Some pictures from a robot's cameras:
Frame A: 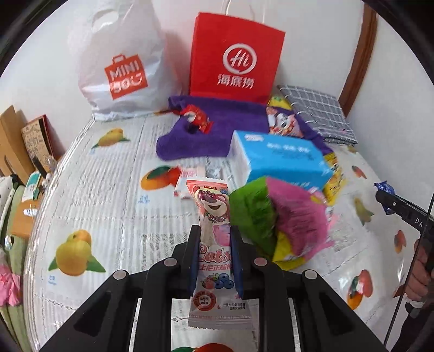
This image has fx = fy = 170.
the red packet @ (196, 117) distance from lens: 30.7 centimetres
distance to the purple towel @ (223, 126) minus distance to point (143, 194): 14.0 centimetres
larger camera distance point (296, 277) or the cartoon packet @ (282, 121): the cartoon packet @ (282, 121)
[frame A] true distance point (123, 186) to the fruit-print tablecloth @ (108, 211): 4.6 centimetres
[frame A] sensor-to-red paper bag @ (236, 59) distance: 31.6 centimetres
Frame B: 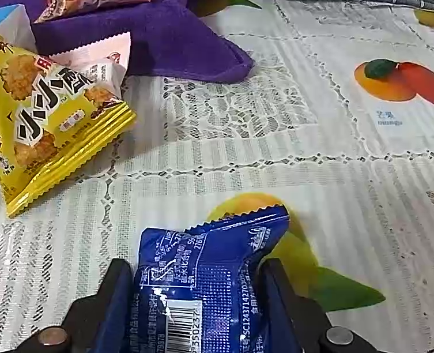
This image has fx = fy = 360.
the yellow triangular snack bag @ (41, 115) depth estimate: 13.3 centimetres
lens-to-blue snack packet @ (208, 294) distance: 9.9 centimetres
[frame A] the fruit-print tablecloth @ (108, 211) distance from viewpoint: 18.5 centimetres
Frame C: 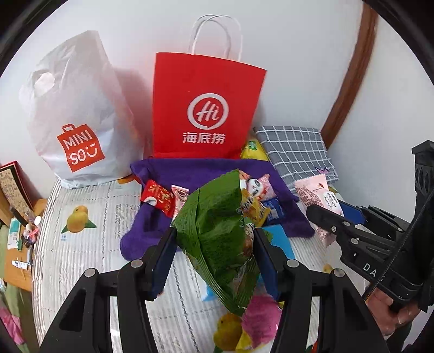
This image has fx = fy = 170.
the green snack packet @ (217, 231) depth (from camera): 9.8 centimetres
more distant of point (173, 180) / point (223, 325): point (173, 180)
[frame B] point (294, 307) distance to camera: 8.7 centimetres
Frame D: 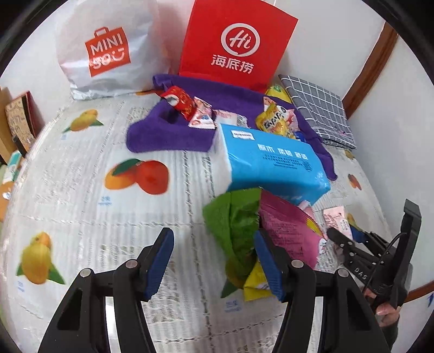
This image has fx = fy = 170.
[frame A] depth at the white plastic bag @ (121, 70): 25.5 centimetres
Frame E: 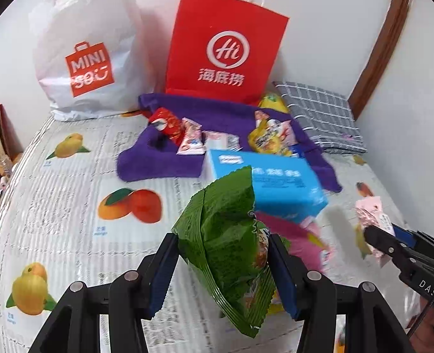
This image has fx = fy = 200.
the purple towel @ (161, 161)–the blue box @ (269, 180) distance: 13.8 centimetres
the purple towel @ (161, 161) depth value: 24.8 centimetres
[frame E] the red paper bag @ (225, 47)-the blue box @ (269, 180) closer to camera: the blue box
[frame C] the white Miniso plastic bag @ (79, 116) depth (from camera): 19.2 centimetres
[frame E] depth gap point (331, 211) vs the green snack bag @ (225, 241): 20.6 centimetres
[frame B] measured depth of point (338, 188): 15.2 centimetres
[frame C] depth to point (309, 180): 16.6 centimetres
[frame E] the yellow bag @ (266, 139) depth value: 31.8 centimetres
